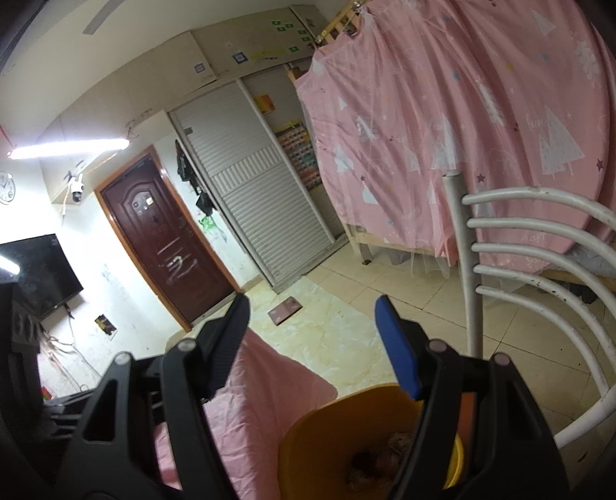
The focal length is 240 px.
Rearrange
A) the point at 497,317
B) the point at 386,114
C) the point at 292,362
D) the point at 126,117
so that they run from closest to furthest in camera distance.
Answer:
the point at 292,362 → the point at 497,317 → the point at 386,114 → the point at 126,117

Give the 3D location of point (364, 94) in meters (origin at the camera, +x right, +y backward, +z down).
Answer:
(0.279, -1.063, -0.789)

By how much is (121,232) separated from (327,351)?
2.51 meters

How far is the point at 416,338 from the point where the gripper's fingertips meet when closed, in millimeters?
63

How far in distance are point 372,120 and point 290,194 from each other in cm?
119.5

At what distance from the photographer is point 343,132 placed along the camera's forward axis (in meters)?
1.32

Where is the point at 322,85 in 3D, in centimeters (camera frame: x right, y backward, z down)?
(6.4, -127.3, -100.2)

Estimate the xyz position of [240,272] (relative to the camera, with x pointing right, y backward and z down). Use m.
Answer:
(-0.837, -2.695, 0.356)

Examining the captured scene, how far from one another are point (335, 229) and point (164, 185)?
2.04m

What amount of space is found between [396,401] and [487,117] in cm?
93.5

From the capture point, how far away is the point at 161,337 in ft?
7.41

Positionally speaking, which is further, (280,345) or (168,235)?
(168,235)

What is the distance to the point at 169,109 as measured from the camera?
62.24 inches

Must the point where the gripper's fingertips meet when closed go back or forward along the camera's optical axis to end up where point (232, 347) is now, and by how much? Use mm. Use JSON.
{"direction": "back", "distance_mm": 44}

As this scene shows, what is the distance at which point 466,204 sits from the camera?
260mm

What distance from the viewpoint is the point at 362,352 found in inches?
44.41

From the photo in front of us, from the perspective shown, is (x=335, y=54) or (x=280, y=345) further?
(x=280, y=345)

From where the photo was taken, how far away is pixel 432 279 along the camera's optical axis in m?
1.31

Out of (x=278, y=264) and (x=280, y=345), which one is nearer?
(x=280, y=345)

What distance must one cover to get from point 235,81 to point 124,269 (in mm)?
2361

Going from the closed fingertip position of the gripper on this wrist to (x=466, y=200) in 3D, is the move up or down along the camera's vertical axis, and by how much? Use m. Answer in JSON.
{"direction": "up", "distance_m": 0.091}

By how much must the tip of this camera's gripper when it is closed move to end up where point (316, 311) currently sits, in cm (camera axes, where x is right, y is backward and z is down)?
(3.0, -155.7, 46.6)

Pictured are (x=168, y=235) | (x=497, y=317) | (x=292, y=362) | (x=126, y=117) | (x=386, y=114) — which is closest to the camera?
(x=292, y=362)

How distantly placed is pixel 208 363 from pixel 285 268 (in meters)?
2.21

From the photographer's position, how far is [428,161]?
0.92 meters

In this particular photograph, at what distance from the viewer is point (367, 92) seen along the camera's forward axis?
1.04 meters

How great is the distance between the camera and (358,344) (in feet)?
3.92
